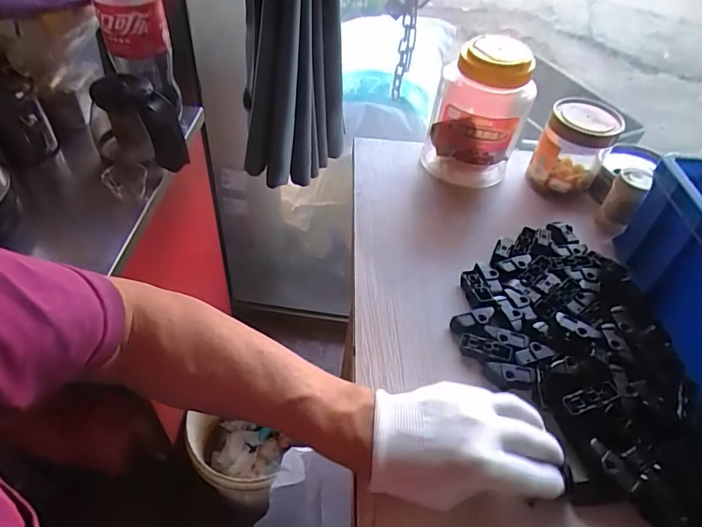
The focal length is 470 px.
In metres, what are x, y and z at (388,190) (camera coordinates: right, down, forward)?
(0.049, -0.097, 0.621)

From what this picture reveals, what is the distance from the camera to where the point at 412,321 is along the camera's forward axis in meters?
0.492

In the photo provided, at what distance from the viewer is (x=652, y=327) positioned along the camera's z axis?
1.458ft

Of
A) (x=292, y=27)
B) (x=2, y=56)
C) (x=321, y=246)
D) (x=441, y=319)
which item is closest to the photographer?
(x=441, y=319)

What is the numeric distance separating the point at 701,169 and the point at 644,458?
33.0 centimetres

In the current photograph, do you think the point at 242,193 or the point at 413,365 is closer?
the point at 413,365

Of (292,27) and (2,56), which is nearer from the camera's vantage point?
(292,27)

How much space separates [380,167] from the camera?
641mm

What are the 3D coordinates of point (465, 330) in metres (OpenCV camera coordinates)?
(0.112, 0.065, 0.461)

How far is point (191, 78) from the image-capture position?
77.6 centimetres

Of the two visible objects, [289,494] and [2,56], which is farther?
[289,494]

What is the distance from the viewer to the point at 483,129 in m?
0.570

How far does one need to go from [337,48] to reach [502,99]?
8.55 inches

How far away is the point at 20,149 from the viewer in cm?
64.8

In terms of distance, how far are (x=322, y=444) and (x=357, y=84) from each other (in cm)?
102.3

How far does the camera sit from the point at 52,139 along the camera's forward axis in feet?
2.189

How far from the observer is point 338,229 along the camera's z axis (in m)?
1.361

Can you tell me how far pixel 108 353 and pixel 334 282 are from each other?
36.51 inches

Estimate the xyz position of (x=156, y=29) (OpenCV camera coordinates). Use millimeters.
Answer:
(-250, -301, 606)

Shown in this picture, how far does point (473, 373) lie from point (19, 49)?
26.57 inches

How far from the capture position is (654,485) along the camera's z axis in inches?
14.01

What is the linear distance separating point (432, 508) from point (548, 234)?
1.169 ft

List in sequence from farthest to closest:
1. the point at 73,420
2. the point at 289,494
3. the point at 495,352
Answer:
the point at 73,420, the point at 289,494, the point at 495,352
